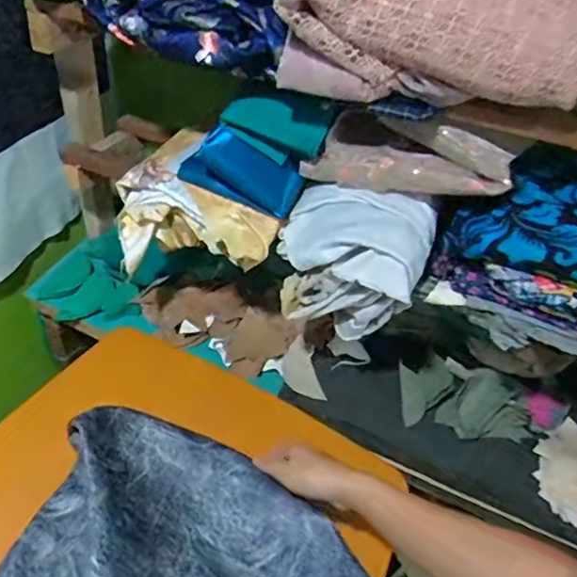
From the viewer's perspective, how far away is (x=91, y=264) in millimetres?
1044

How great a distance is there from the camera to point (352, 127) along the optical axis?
65.8cm

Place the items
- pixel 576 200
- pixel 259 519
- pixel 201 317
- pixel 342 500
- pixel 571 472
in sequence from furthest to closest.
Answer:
pixel 201 317 → pixel 571 472 → pixel 576 200 → pixel 259 519 → pixel 342 500

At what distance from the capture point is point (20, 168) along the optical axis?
0.917 m

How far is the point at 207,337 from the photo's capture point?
94.7 cm

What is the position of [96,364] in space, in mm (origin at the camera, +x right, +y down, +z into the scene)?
(-281, 111, 771)

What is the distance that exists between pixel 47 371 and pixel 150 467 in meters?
0.622

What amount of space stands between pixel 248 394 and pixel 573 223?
45.3cm

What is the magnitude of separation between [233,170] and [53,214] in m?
0.549

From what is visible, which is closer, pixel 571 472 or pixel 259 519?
pixel 259 519

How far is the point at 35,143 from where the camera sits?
92.0 cm

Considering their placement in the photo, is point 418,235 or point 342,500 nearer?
point 342,500

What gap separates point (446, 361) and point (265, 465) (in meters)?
0.467

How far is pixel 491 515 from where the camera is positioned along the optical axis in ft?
2.691

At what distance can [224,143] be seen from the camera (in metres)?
0.690

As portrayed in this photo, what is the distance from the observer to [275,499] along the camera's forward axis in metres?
0.601

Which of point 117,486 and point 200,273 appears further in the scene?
point 200,273

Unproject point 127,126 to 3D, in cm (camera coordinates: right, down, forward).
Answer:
(-31.5, -31.6, 101.5)

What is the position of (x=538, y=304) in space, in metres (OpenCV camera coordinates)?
(0.286, 0.017, 0.670)

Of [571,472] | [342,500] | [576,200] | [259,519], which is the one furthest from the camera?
[571,472]

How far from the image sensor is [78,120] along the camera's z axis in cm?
94.3

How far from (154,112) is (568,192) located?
2.371 feet

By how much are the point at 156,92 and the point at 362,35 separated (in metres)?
0.565
